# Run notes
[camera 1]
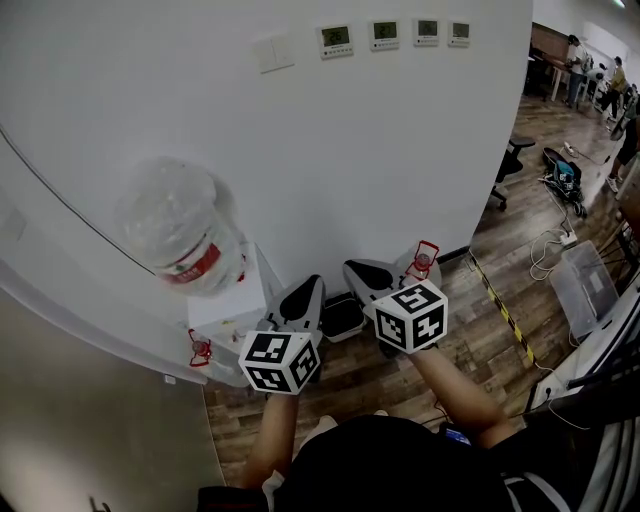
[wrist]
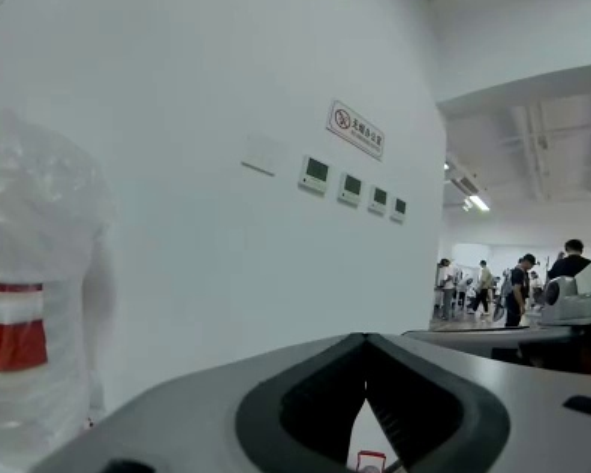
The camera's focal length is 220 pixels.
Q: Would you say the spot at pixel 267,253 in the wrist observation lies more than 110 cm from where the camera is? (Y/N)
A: N
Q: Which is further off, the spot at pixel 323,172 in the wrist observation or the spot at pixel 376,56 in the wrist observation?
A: The spot at pixel 376,56 in the wrist observation
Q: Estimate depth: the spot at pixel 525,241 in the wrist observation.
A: ~307.4 cm
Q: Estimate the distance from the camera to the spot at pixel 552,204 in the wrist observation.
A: ~271.1 cm
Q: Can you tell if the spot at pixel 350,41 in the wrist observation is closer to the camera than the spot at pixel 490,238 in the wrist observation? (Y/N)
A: Y
